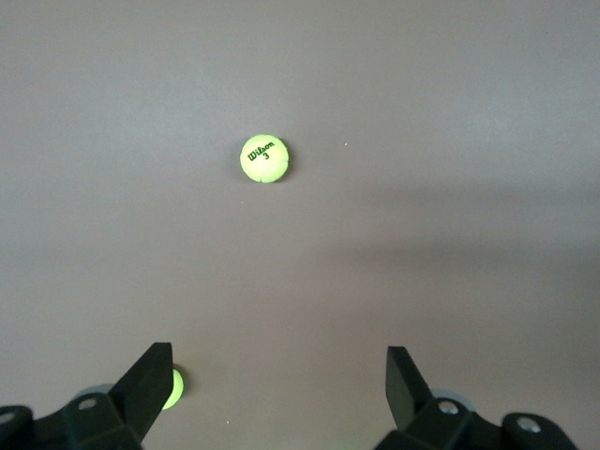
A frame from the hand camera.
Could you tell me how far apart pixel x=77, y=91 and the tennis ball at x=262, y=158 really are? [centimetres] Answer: 31.2
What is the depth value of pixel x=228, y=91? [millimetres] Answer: 541
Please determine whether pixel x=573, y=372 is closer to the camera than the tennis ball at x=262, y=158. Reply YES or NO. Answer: NO
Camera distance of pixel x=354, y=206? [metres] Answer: 0.570
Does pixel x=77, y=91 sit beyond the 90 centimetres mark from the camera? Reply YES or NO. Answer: NO
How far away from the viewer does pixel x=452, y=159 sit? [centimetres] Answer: 55.2
